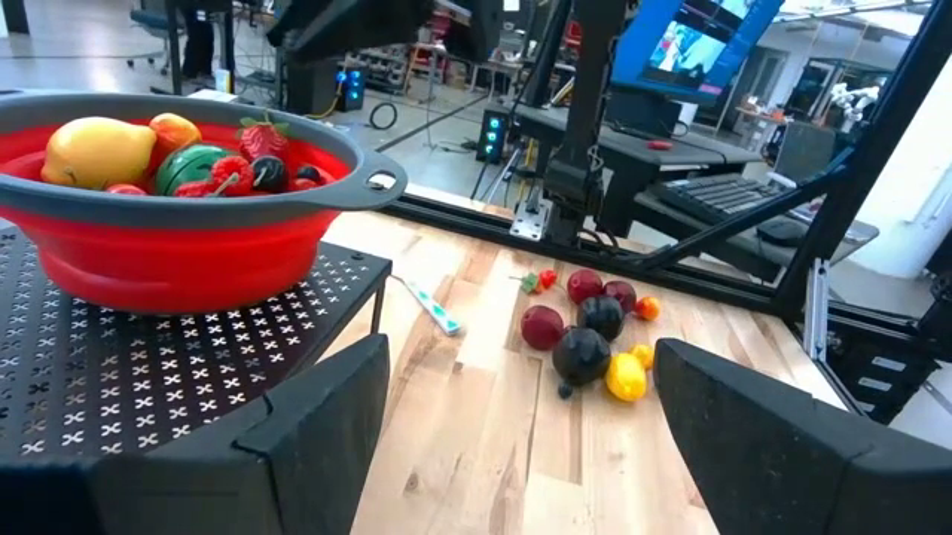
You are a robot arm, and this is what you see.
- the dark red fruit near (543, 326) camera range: 52.6 centimetres
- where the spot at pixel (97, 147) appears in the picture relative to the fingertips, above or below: above
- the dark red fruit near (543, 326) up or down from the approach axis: down
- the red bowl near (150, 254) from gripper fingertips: 17.7 centimetres
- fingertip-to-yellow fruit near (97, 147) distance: 28.3 centimetres
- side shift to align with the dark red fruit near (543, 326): right 5.7 centimetres
